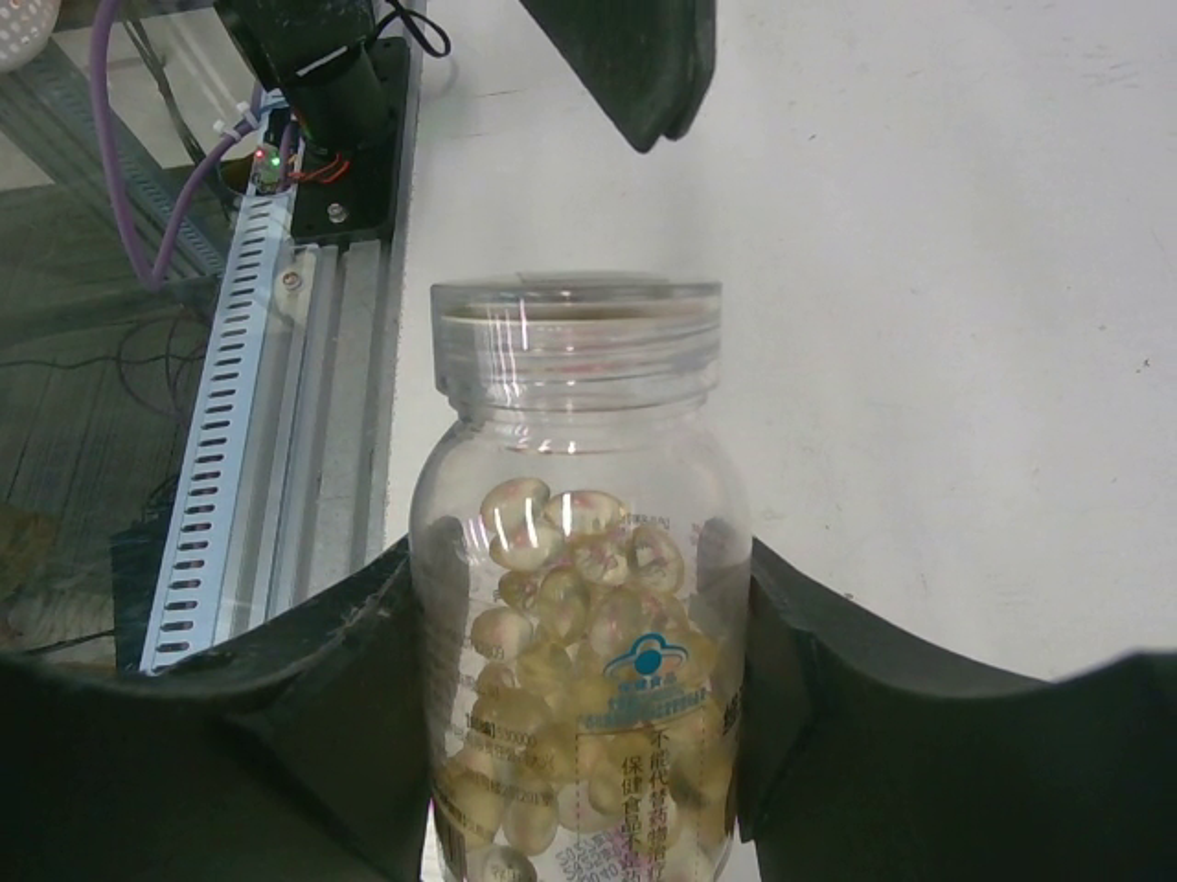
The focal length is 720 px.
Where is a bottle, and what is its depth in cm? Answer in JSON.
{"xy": [582, 533], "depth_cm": 8.7}
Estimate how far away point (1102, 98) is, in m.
0.457
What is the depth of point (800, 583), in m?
0.105
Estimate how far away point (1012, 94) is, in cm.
46.7
